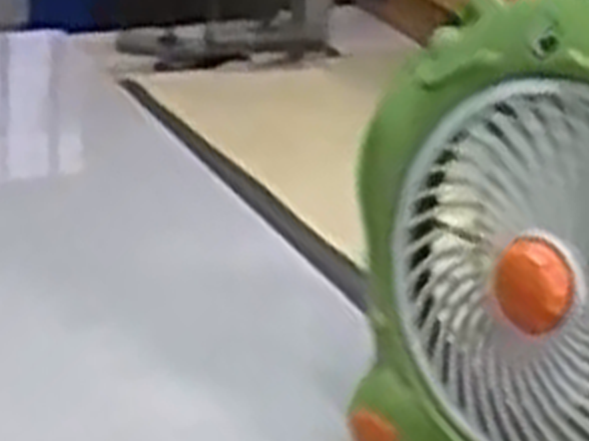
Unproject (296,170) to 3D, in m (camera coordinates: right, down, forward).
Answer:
(0.002, -0.044, 1.319)

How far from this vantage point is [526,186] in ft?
2.18

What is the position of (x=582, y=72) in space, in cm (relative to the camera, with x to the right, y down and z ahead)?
(11.5, -5.9, 60.8)

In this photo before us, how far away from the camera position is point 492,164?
0.72 meters

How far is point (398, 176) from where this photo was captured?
0.68 metres

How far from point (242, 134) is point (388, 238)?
0.62 metres

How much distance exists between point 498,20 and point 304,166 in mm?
680

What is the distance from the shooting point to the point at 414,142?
0.68 metres

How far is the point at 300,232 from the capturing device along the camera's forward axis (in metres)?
1.37

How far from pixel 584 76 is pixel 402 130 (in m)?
0.10

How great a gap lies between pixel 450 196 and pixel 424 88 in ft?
0.25

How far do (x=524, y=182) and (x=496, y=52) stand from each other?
0.06 m

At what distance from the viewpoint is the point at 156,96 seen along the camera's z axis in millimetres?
1270

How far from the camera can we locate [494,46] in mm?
646

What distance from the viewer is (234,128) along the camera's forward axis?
1294 millimetres

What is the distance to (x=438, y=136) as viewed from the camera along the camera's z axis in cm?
66.9

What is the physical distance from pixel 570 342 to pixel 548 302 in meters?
0.02

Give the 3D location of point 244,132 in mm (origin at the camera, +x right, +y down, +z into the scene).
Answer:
(-43, -76, 1299)
